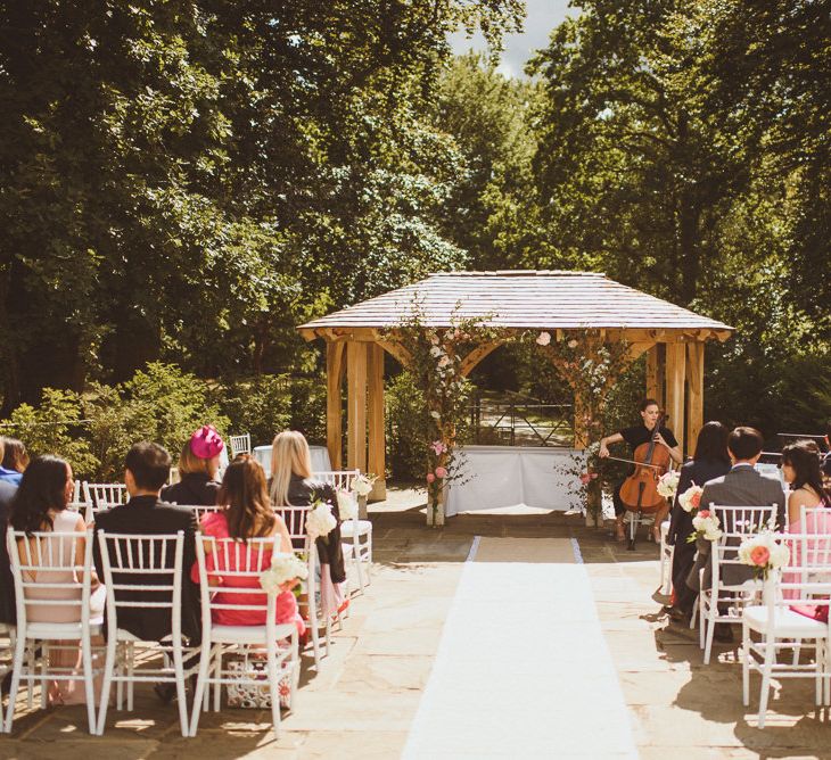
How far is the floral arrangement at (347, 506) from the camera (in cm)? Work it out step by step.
Opposite edges: (345, 489), (350, 519)
Real span ~ 24.7 cm
Span in the image = sqrt((350 - 345)**2 + (519 - 489)**2) = 30 px
Focal length ~ 1060 px
Depth = focal length * real span / span in the image = 1060 * 24.7 / 30 = 872.7 cm
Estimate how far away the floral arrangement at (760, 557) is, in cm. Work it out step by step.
Opposite edges: (742, 564), (783, 540)
Real span ~ 27.6 cm
Span in the image = sqrt((783 - 742)**2 + (564 - 540)**2) = 48 px
Depth = focal length * real span / span in the image = 1060 * 27.6 / 48 = 609.5 cm
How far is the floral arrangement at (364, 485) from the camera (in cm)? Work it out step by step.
Opposite edges: (351, 481), (373, 489)
Real span ~ 21.6 cm
Span in the image = sqrt((373 - 351)**2 + (489 - 481)**2) = 23 px
Depth = focal length * real span / span in the image = 1060 * 21.6 / 23 = 995.5 cm
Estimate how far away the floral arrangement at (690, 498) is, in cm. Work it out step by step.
Opposite edges: (696, 485), (685, 511)
Real span ~ 22.6 cm
Span in the image = sqrt((696 - 685)**2 + (511 - 485)**2) = 28 px
Depth = focal length * real span / span in the image = 1060 * 22.6 / 28 = 855.6 cm
